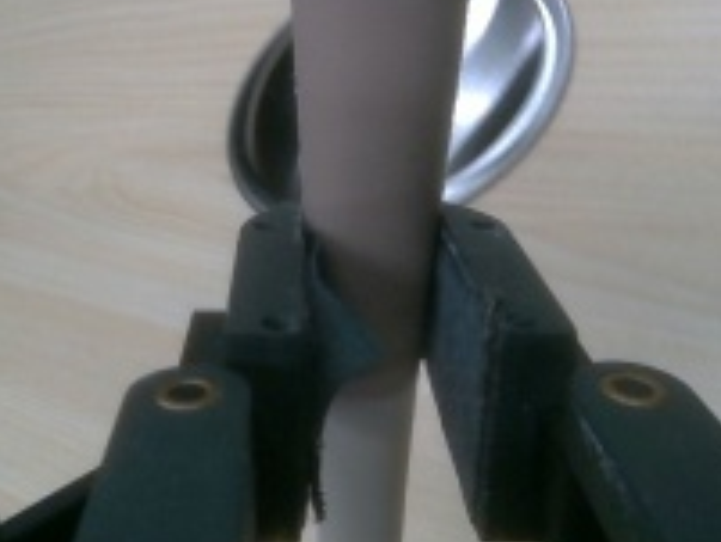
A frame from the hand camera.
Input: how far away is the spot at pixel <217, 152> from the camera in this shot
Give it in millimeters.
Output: 345 millimeters.
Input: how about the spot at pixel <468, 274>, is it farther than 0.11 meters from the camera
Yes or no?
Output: No
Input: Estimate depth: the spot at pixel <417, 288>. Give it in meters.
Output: Somewhere near 0.100 meters.
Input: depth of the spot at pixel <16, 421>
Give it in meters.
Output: The camera is 0.320 meters from the spot at pixel <16, 421>.
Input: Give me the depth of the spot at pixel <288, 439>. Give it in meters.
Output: I'd say 0.077 meters.
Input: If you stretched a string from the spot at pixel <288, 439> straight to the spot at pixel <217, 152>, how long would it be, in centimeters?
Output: 28.2 centimeters or so.
